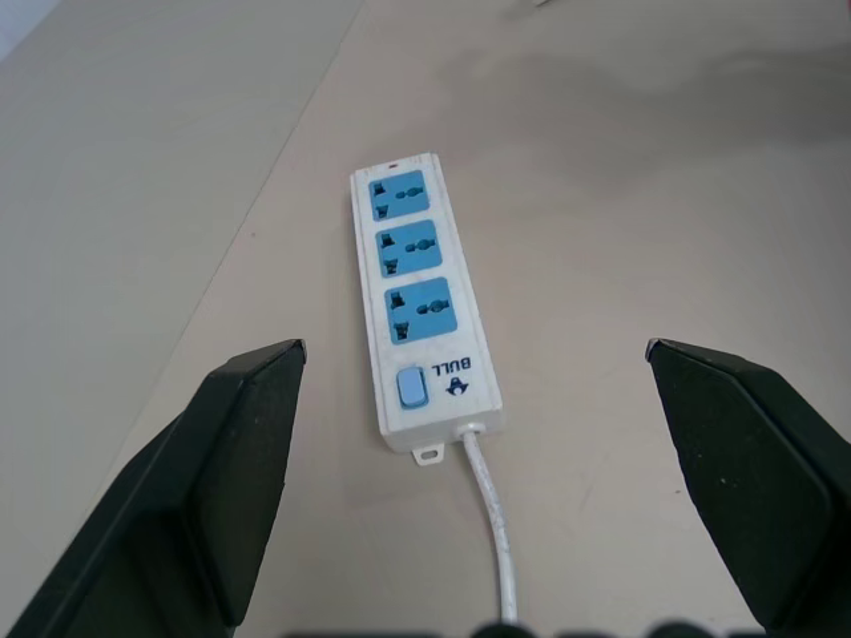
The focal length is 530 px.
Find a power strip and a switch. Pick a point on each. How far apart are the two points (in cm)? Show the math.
Power strip: at (435, 386), depth ≈ 24.2 cm
Switch: at (408, 379), depth ≈ 24.3 cm
Difference across the image ≈ 1.3 cm
Depth difference = 24.3 - 24.2 = 0.1 cm
Straight-line distance = sqrt(difference across the image^2 + depth difference^2) = sqrt(1.3^2 + 0.1^2) = 1.3 cm
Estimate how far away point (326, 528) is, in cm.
25.1
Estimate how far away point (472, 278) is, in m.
0.31
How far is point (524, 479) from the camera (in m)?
0.25
